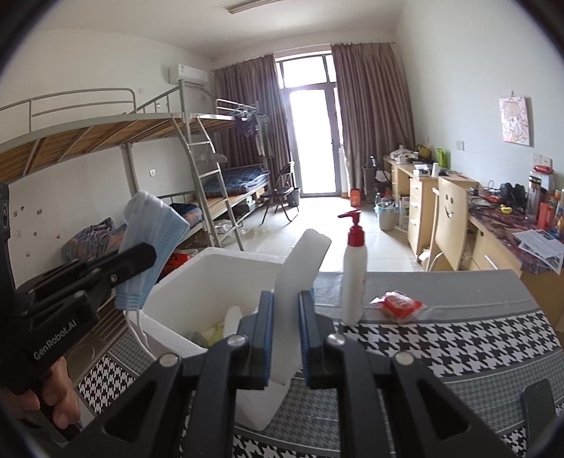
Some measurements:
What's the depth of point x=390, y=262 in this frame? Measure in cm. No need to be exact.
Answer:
182 cm.
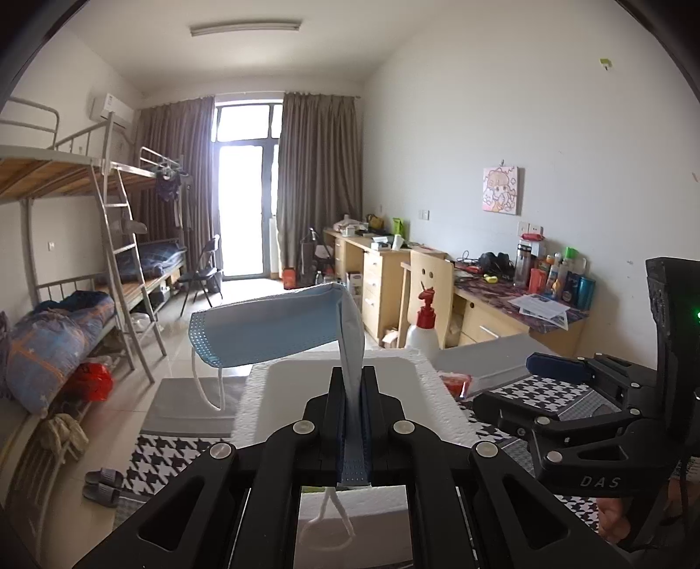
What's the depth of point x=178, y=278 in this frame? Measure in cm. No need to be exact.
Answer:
259 cm.
